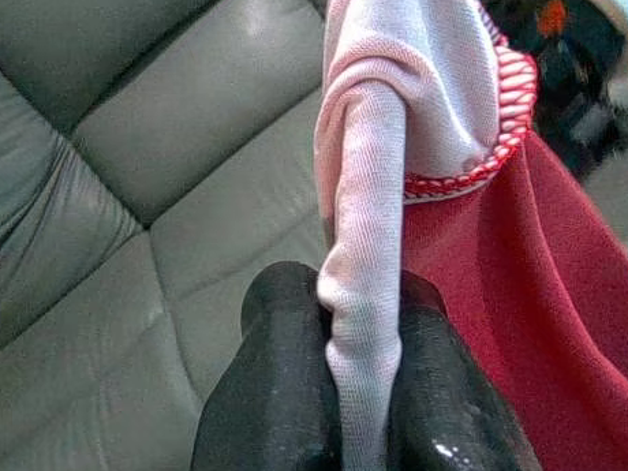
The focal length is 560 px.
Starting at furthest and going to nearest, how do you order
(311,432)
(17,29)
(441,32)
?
1. (17,29)
2. (441,32)
3. (311,432)

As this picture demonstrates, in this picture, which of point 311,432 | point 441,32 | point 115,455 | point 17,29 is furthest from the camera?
point 17,29

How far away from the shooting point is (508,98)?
0.367 ft

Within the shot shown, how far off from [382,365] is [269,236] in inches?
30.29

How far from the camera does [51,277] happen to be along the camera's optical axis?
3.173 ft

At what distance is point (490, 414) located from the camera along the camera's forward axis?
5.8 centimetres

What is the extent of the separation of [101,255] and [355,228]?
100.7cm

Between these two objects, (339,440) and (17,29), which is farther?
(17,29)

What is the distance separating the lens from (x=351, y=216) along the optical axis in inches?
2.76

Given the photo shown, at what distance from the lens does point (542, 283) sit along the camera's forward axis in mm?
121

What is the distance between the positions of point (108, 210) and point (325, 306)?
1014 millimetres

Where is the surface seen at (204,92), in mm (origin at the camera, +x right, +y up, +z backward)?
(-197, 255, -991)

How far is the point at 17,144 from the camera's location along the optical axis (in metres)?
0.961

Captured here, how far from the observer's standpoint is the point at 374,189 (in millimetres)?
70

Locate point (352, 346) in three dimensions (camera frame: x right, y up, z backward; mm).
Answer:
(5, -13, -65)

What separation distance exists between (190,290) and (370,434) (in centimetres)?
79.8

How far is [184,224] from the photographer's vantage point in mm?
947

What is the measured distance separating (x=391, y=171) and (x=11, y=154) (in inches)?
40.99

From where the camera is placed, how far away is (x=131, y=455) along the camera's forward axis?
691 millimetres

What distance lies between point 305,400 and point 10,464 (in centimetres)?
88.8

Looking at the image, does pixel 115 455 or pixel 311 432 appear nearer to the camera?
pixel 311 432

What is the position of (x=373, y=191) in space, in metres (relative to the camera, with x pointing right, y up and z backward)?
(0.007, 0.005, -0.070)

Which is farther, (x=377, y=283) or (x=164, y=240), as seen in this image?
(x=164, y=240)
